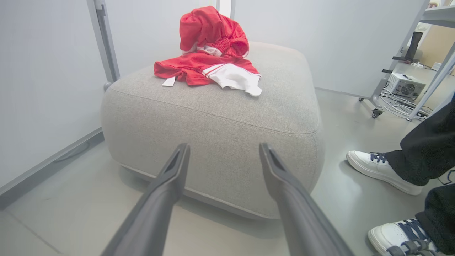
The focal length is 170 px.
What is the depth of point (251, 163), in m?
0.342
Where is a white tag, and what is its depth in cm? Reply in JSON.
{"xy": [169, 82], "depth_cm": 40.5}
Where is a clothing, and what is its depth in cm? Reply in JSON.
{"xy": [210, 60], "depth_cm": 41.2}
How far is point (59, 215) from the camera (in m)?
0.473
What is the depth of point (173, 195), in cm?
8.0
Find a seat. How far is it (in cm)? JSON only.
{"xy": [213, 117], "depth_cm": 34.7}
